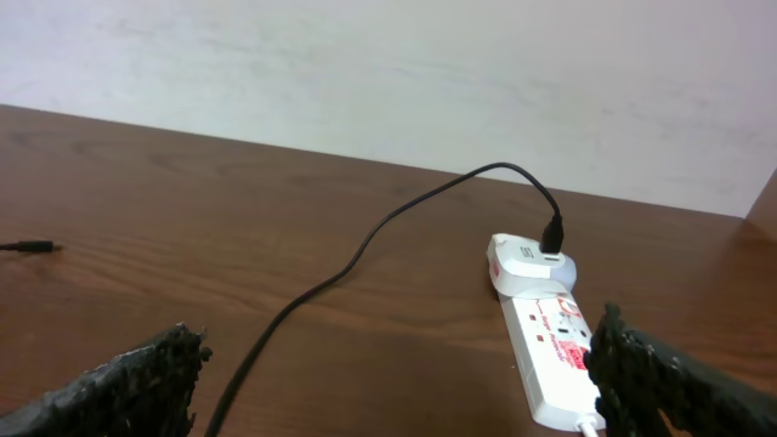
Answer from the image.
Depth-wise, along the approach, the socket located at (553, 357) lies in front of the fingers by 5.8 inches.
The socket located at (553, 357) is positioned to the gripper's right.
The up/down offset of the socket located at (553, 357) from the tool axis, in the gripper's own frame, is 5.6 inches down.
